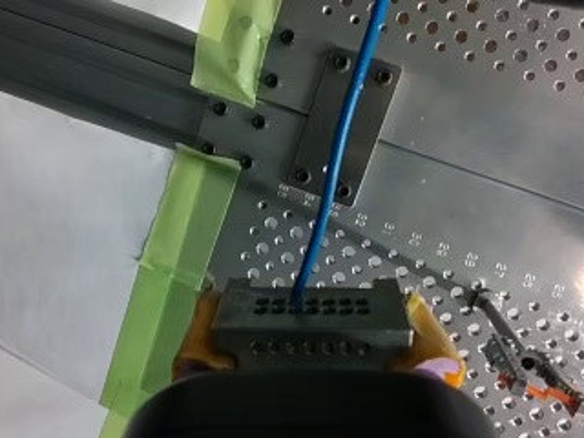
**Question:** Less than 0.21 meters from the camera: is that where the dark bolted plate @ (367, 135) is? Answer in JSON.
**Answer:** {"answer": false}

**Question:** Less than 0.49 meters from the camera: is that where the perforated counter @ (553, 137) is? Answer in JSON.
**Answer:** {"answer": true}

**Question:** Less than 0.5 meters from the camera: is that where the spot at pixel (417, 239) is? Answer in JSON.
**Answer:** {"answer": true}

